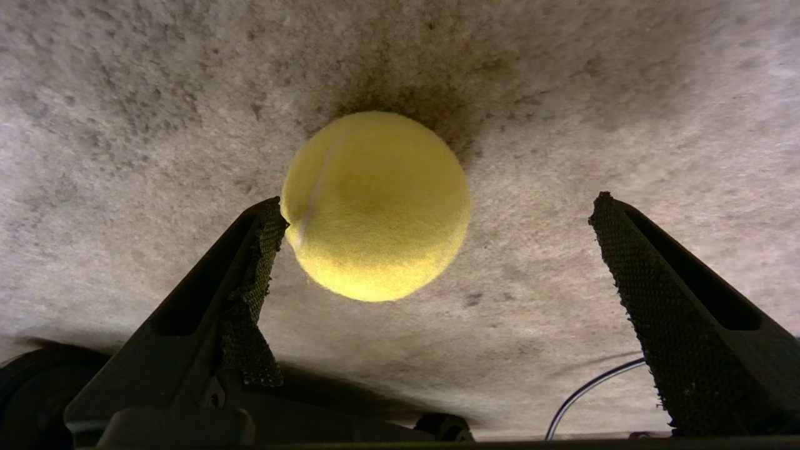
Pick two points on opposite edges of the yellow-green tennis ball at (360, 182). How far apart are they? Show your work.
True size ~ 6.1 cm
Edges: (326, 127), (423, 284)
Apparent size = sqrt((423 - 326)**2 + (284 - 127)**2) = 185 px
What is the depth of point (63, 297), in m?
0.332
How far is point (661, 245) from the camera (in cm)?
9.7
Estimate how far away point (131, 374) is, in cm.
6.6
